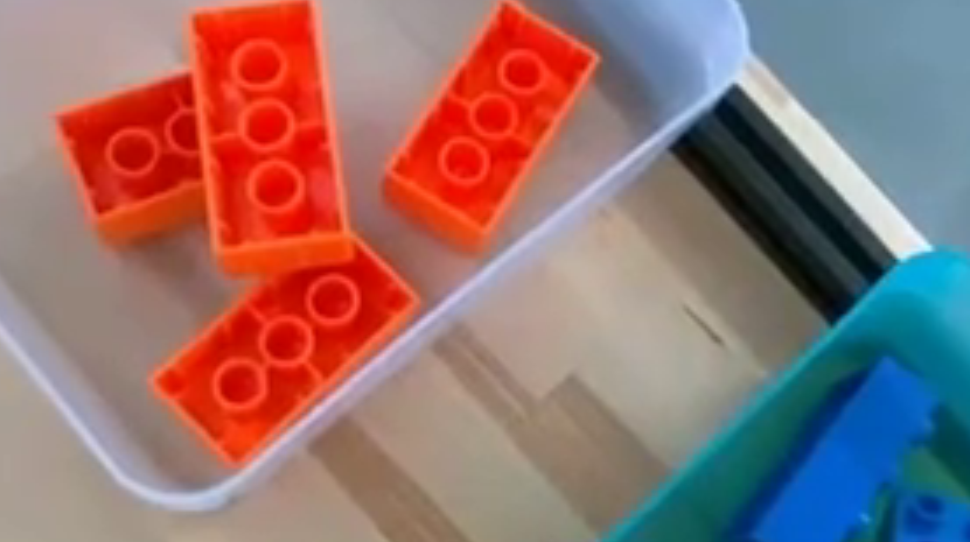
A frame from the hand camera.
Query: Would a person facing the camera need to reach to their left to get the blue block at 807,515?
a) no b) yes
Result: b)
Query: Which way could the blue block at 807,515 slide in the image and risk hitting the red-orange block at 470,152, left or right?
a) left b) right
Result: a)
